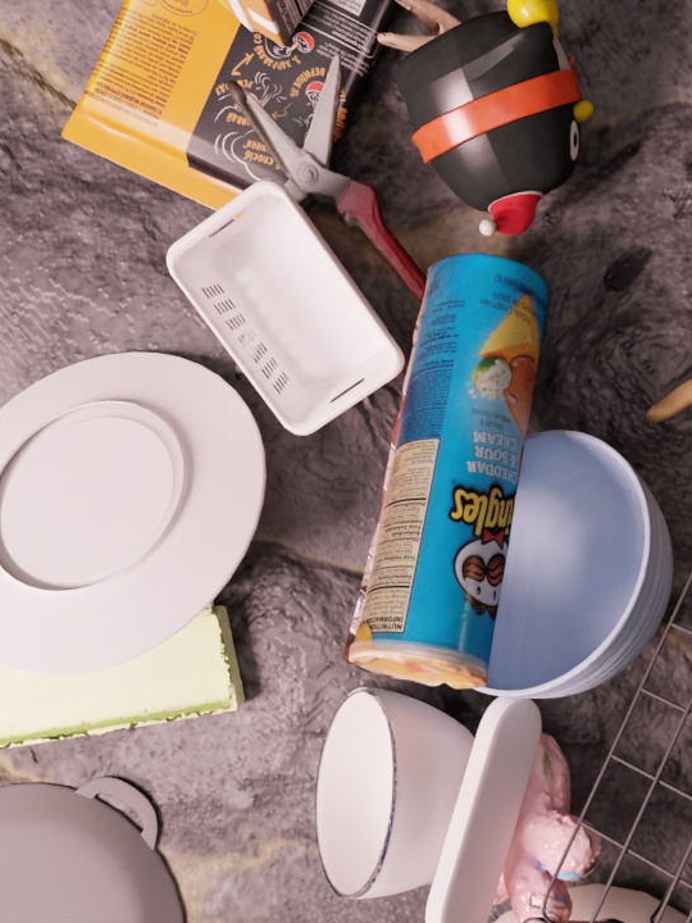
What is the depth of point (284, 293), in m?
0.646
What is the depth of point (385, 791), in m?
0.638
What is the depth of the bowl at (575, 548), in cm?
65.2
